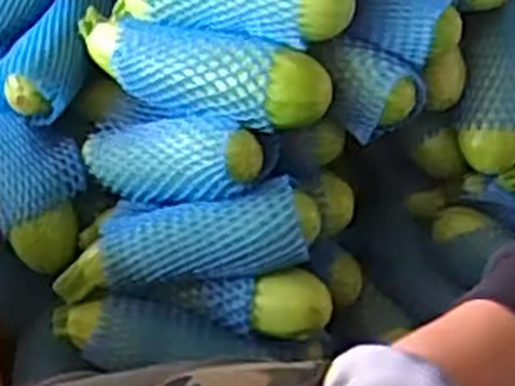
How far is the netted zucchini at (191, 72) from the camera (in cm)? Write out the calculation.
Endpoints: (85, 47), (332, 97)
Real size ≈ 21.7 cm
Apparent size = √((332 − 85)² + (97 − 47)²) = 252 px
Focal length ≈ 940 px
Distance = focal length × real size ÷ apparent size = 940 × 21.7 ÷ 252 = 80.9 cm
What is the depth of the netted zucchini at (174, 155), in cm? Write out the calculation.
Endpoints: (86, 166), (264, 151)
Real size ≈ 15.2 cm
Apparent size = √((264 − 86)² + (166 − 151)²) = 179 px
Distance = focal length × real size ÷ apparent size = 940 × 15.2 ÷ 179 = 79.8 cm
